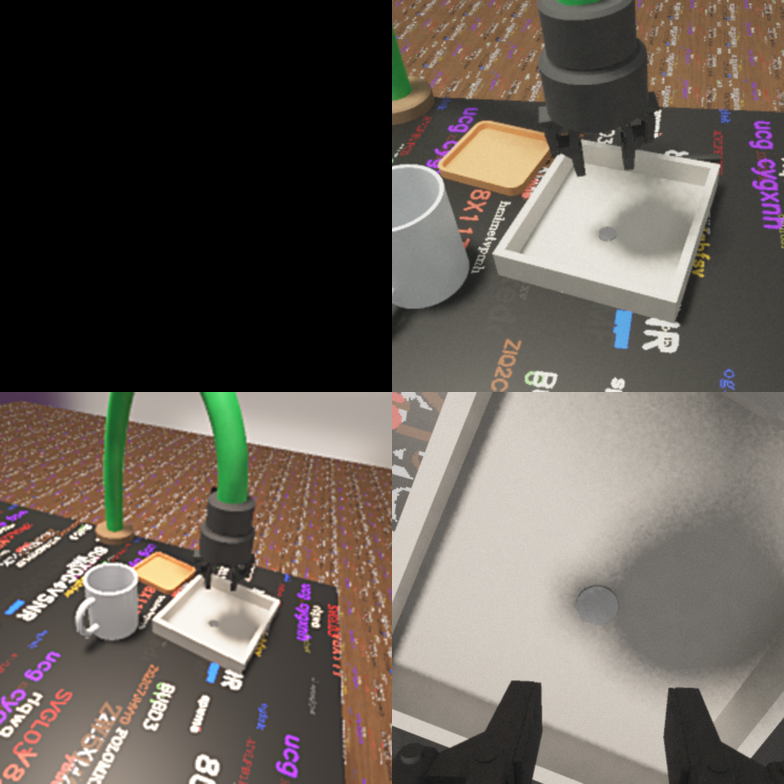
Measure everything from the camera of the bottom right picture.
In the left-right direction, how far is the coin from the fingers (inches)?

Left by 0.2 inches.

how far ahead along the gripper direction is the coin
A: 3.0 inches B: 12.5 inches C: 6.2 inches

A

